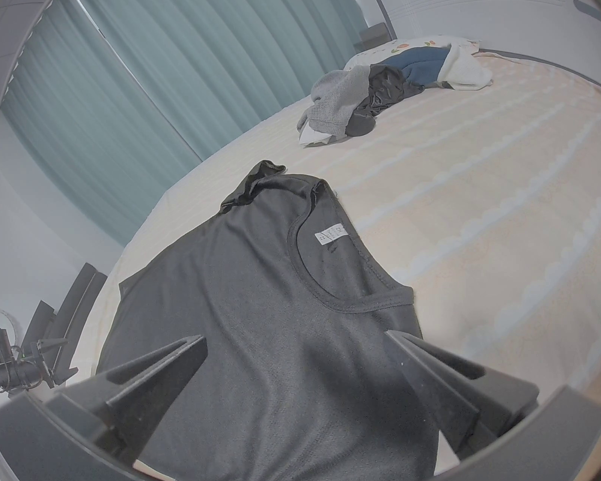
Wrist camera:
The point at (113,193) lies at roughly 1419 millimetres from the camera.
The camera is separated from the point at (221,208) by 381 millimetres.
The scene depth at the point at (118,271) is 629 millimetres.
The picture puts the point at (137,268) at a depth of 490 millimetres.
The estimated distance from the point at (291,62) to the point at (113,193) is 2021 millimetres.
